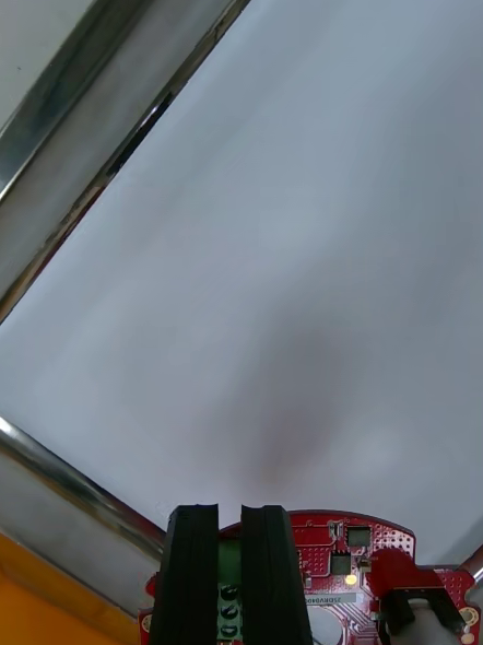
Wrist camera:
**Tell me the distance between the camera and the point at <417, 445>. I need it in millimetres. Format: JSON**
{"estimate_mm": 174}

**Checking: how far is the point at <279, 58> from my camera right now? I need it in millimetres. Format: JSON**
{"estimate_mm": 144}

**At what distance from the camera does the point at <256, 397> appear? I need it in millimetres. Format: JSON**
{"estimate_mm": 167}

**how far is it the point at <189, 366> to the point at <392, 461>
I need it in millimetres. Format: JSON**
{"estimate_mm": 91}

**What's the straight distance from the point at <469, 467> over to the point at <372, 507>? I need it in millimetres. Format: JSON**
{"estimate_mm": 43}

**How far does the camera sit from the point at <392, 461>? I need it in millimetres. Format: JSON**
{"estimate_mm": 174}

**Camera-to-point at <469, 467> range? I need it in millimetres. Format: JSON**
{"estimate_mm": 177}

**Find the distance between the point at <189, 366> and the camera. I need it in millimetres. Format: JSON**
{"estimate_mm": 163}

